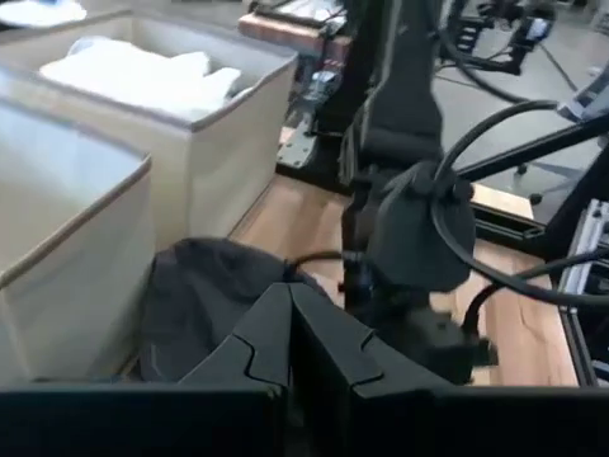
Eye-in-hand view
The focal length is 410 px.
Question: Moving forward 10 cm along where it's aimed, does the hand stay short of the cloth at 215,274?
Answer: yes

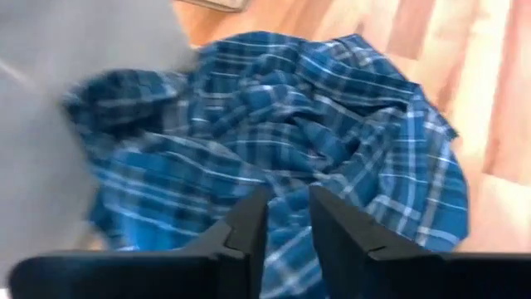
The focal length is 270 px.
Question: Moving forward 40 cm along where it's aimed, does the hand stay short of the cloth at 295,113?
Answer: no

